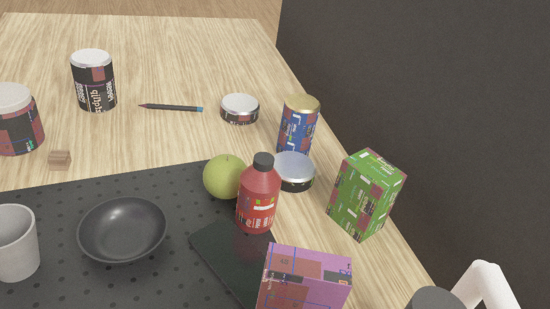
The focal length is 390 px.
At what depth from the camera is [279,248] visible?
39.0cm

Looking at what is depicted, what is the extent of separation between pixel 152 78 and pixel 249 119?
0.926ft

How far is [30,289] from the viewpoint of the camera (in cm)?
49.3

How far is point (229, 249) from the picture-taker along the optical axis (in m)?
0.571

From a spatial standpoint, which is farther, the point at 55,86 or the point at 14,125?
the point at 55,86

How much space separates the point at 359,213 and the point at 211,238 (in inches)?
8.98

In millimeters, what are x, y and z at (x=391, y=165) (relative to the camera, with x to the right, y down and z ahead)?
(177, 16, 595)

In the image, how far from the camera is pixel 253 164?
55.2 centimetres

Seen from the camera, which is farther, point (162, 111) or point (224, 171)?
point (162, 111)

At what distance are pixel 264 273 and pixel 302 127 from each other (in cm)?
37.1

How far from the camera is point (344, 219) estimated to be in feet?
2.075

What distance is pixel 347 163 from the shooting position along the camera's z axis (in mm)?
585

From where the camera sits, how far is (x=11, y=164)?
652mm

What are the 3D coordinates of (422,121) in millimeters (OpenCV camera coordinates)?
(267, -60, 708)

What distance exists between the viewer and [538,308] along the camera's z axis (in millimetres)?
522

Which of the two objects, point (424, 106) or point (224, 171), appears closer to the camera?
point (224, 171)

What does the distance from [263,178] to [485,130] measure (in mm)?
337
